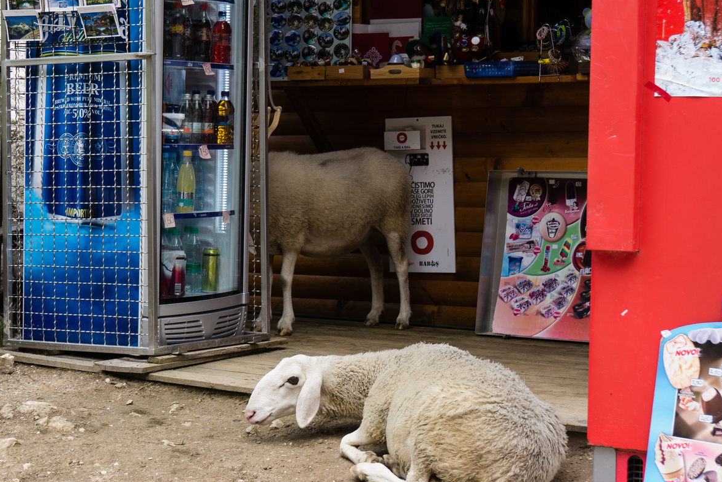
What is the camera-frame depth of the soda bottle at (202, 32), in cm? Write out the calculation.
Edge pixels: (202, 4), (202, 61)
Real size across the view ~ 36.6 cm
Size in the image = 61 - 4 = 57 px
Focal length ~ 830 px
Depth = focal length * real size / size in the image = 830 * 36.6 / 57 = 532.9 cm
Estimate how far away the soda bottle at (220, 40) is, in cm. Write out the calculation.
Edge pixels: (222, 11), (220, 63)
Real size across the view ~ 33.9 cm
Size in the image = sqrt((222 - 220)**2 + (63 - 11)**2) = 52 px
Depth = focal length * real size / size in the image = 830 * 33.9 / 52 = 541.1 cm
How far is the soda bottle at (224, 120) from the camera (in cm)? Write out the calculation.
Edge pixels: (226, 91), (223, 144)
Real size across the view ~ 34.9 cm
Size in the image = sqrt((226 - 223)**2 + (144 - 91)**2) = 53 px
Depth = focal length * real size / size in the image = 830 * 34.9 / 53 = 546.5 cm
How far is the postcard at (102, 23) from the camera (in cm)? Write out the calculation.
Edge pixels: (78, 8), (121, 34)
Real size across the view ~ 30.6 cm
Size in the image = sqrt((121 - 78)**2 + (34 - 8)**2) = 50 px
Depth = focal length * real size / size in the image = 830 * 30.6 / 50 = 508.0 cm
